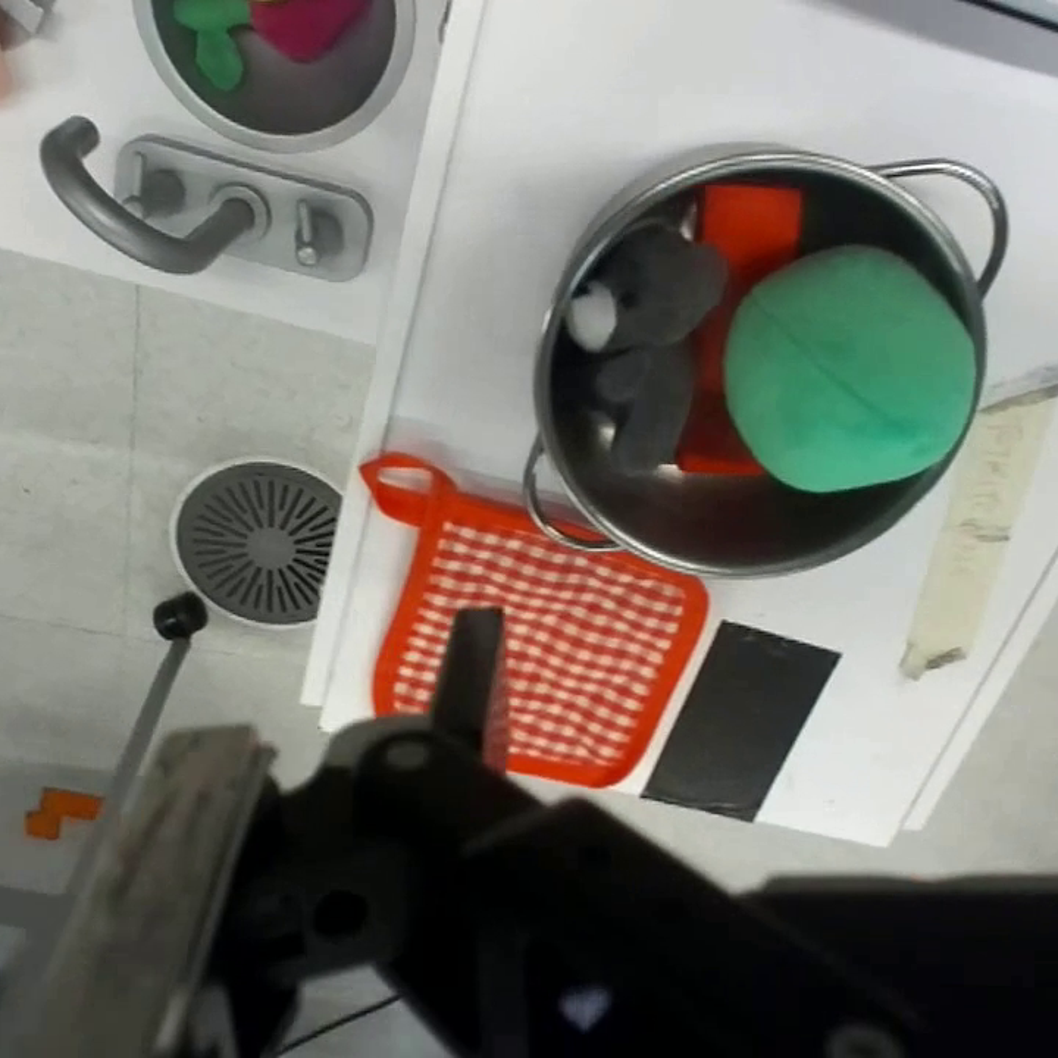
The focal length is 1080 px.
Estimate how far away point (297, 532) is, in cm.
127.2
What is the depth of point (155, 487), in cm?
128.2
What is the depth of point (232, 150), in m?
0.674
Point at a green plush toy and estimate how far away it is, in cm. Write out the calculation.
Location: (851, 369)
Edges: (736, 428), (958, 317)
Size in pixels = √((958 − 736)² + (428 − 317)²) = 248 px
Actual size ≈ 6.3 cm
Depth = focal length × actual size ÷ size in pixels = 1080 × 6.3 ÷ 248 = 27.4 cm
